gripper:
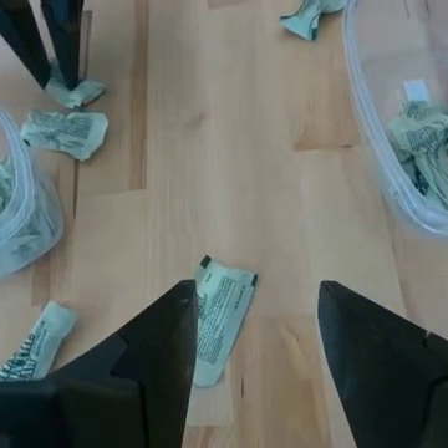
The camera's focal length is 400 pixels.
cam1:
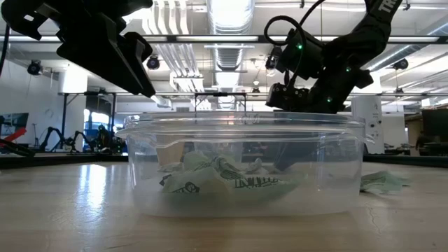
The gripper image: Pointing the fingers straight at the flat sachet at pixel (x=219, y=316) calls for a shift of 1.2 centimetres left and 5.6 centimetres down.
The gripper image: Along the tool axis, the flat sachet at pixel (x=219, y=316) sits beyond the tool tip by 7.9 centimetres.
